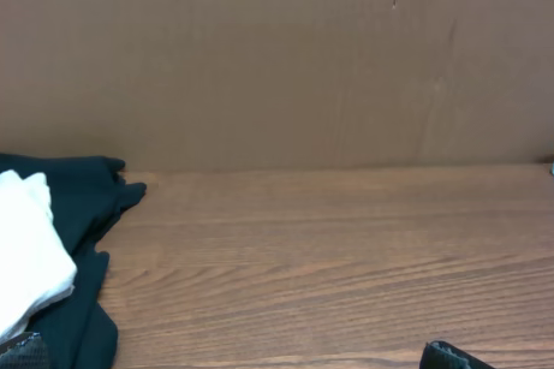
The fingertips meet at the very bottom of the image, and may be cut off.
Camera-to-black garment at x=93, y=194 range in inches? Just the number. -> 18.6
